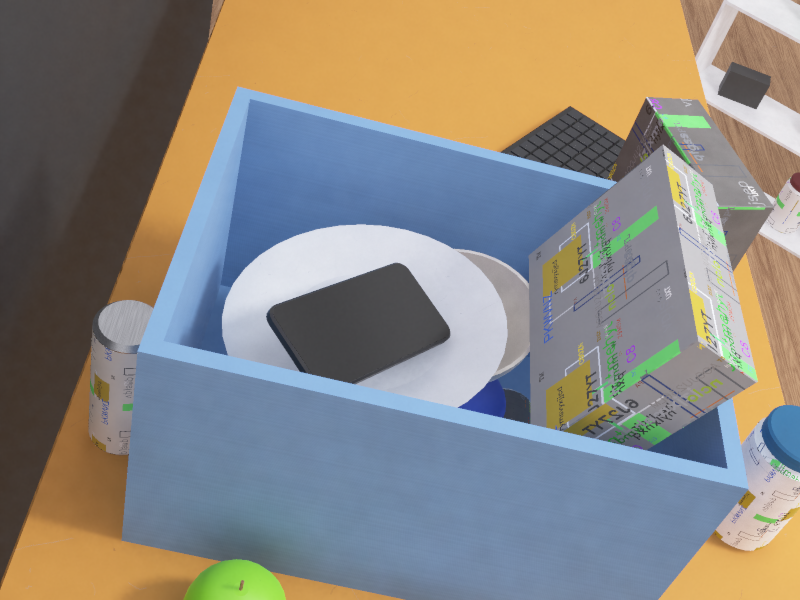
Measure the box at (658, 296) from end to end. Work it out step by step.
Real size ≈ 16.0 cm
Endpoints: (530, 326), (733, 279)
Apparent size = √((733 - 530)² + (326 - 279)²) = 208 px
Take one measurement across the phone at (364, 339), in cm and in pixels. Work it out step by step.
Real size ≈ 7.5 cm
Endpoints: (338, 282), (380, 372)
Apparent size = √((380 - 338)² + (372 - 282)²) = 99 px
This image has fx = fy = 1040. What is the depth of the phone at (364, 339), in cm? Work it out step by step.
Depth = focal length · real size / apparent size = 1040 · 7.5 / 99 = 78.8 cm
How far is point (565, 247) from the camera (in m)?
0.83
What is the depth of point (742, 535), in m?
0.90
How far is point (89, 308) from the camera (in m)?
1.37
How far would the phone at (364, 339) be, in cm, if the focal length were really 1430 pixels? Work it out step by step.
Depth = focal length · real size / apparent size = 1430 · 7.5 / 99 = 108.3 cm
